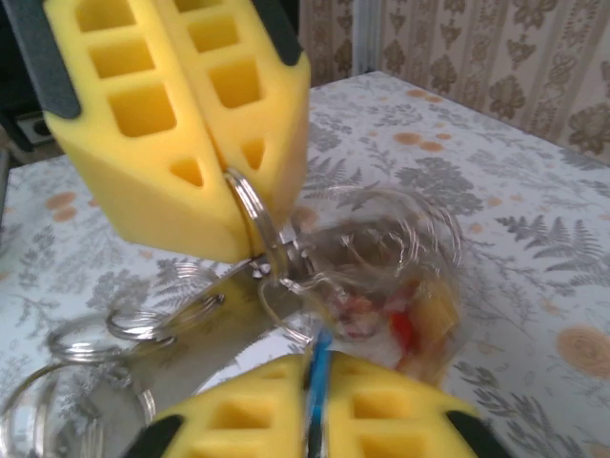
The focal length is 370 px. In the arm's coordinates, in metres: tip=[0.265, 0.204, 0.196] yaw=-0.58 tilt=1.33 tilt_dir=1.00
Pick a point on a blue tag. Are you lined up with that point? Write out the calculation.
Blue tag: at (321, 357)
Where the gripper would land if lowered vertically: below the image
Offset right in the image ≈ 0.003 m
Offset up in the image ≈ -0.003 m
Image right, in the arm's axes = (cos(yaw), sin(yaw)) = (cos(-0.58), sin(-0.58)) = (0.836, -0.548)
Image up, in the arm's axes = (-sin(yaw), cos(yaw)) = (0.548, 0.836)
Move = offset right · image right + offset up · image up = 0.003 · (0.836, -0.548) + (-0.003) · (0.548, 0.836) = (0.001, -0.004) m
Target = tip + move = (0.265, 0.204) + (0.001, -0.004) = (0.266, 0.200) m
Distance to move = √(0.001² + (-0.004)²) = 0.004 m
Lined up (within 0.02 m)? 0.004 < 0.02, so yes
